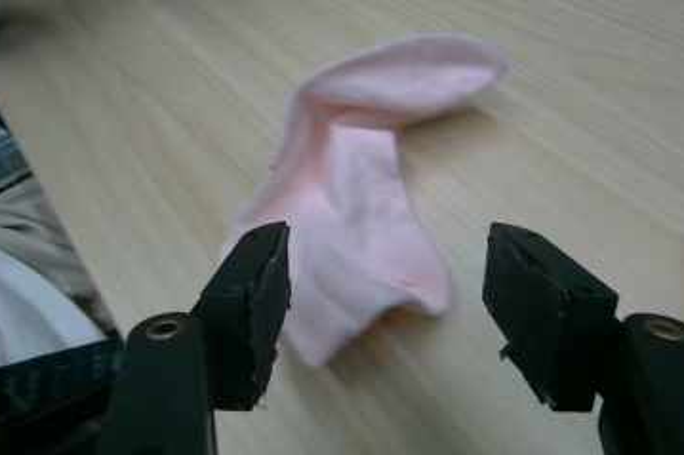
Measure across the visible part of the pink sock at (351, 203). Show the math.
Physical span ~ 14.1 cm
Edge pixels: (314, 366), (389, 42)
Span in the image = sqrt((389 - 314)**2 + (366 - 42)**2) = 333 px
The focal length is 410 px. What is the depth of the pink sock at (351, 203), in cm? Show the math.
Depth = focal length * physical span / span in the image = 410 * 14.1 / 333 = 17.4 cm
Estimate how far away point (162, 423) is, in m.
0.051
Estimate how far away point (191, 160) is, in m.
0.205
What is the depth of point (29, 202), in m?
0.260
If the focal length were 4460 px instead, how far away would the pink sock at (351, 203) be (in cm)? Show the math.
Depth = focal length * physical span / span in the image = 4460 * 14.1 / 333 = 188.8 cm
